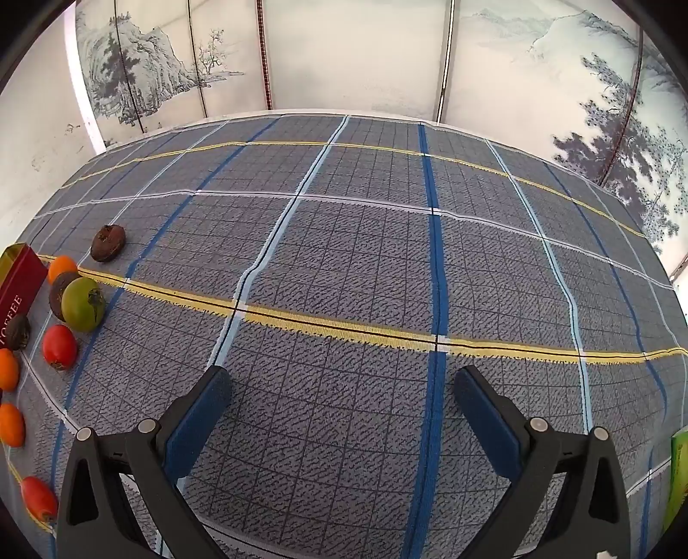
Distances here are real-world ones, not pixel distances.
How far are the point at x=383, y=509 and the point at x=256, y=284 from each other? -> About 131 mm.
Can you tell how far the point at x=383, y=509 is from the camera? -> It's about 79 mm away.
What is the distance between the camera and the point at x=544, y=150? -> The camera is 460 mm from the point at x=544, y=150.
How far away does the point at x=218, y=209 sit from the point where this was shot? -> Looks like 191 mm.
